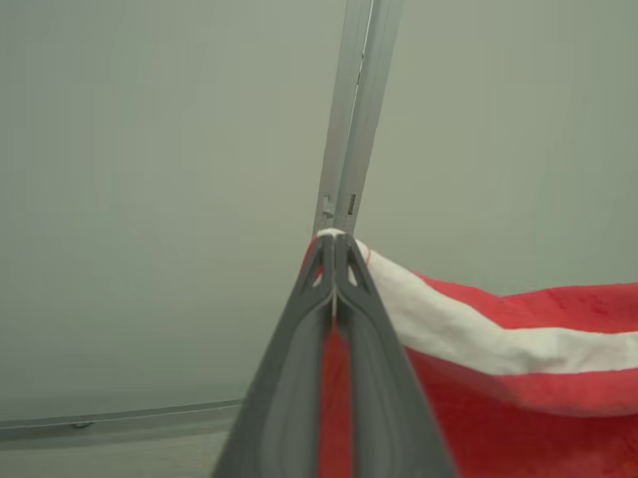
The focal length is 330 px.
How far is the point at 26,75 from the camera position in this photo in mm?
333

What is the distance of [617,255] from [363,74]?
715 mm

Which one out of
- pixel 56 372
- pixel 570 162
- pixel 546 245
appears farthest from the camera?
pixel 546 245

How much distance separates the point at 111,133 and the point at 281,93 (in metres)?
0.21

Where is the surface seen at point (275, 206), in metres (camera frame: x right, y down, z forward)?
(-0.062, -0.047, 0.464)

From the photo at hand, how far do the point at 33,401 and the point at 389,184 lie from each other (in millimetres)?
658

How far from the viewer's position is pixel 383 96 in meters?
0.44

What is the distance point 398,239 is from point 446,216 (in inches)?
3.63

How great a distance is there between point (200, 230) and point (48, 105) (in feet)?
0.72

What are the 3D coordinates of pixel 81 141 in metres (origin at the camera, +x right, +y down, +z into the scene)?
(-0.276, -0.113, 0.373)

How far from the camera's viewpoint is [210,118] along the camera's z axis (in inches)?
15.56

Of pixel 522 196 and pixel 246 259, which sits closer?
pixel 246 259

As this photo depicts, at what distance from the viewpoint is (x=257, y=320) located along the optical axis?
1.779ft

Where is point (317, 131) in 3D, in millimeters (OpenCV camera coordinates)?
(-2, -144, 432)

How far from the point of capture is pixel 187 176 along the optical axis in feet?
1.37

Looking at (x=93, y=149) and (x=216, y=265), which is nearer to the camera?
(x=93, y=149)

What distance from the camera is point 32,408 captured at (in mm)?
514

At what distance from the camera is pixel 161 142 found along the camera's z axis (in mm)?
394

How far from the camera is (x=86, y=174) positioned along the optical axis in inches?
15.36

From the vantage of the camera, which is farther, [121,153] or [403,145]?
[403,145]

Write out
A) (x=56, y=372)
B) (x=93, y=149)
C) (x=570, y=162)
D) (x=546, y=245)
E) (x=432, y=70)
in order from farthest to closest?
(x=546, y=245) → (x=570, y=162) → (x=56, y=372) → (x=432, y=70) → (x=93, y=149)

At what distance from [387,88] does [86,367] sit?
61.3 cm

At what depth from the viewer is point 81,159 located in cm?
38.1
